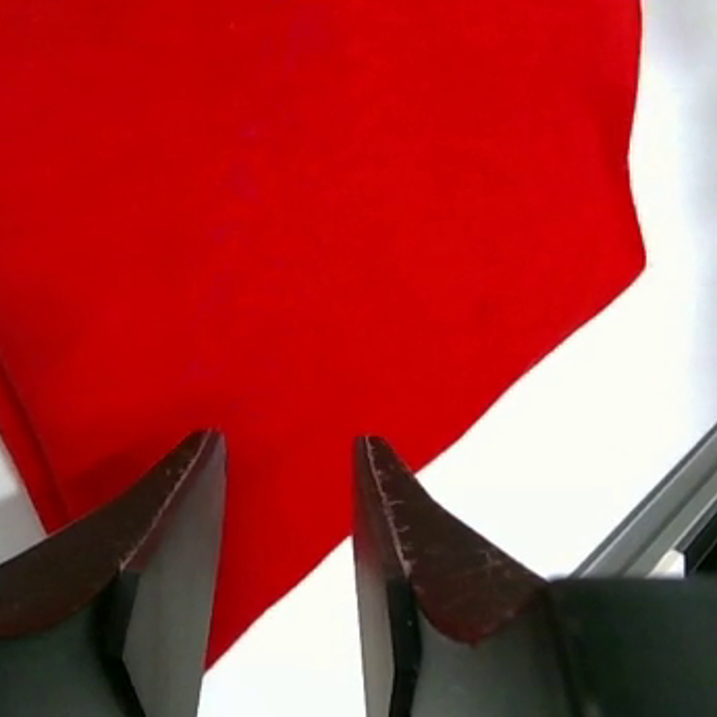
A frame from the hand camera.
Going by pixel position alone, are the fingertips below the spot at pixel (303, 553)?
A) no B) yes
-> A) no
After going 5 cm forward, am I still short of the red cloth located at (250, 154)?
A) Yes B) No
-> A) Yes
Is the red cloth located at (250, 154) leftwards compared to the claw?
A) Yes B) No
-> A) Yes
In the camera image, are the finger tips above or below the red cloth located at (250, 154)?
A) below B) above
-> A) below
